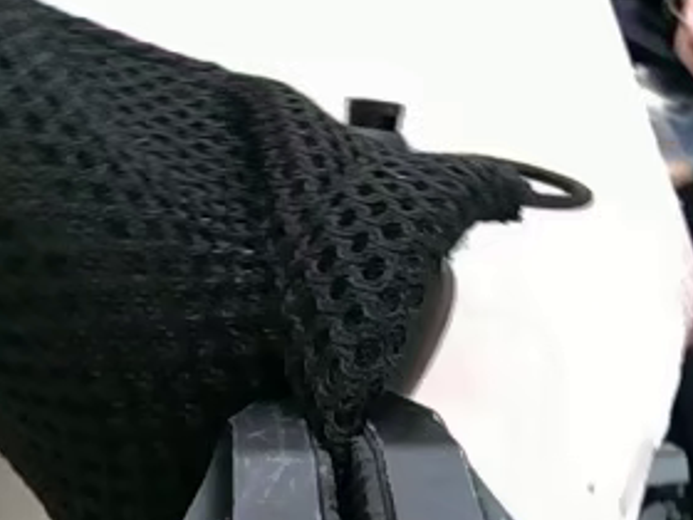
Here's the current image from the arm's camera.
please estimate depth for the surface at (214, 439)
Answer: 9.3 cm
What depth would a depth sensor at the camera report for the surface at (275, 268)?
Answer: 9.8 cm
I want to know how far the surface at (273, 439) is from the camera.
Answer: 7.9 cm
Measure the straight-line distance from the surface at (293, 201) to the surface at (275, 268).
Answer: 1.0 cm
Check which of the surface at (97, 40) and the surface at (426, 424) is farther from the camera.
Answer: the surface at (97, 40)
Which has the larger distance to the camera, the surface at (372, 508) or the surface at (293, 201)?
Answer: the surface at (293, 201)
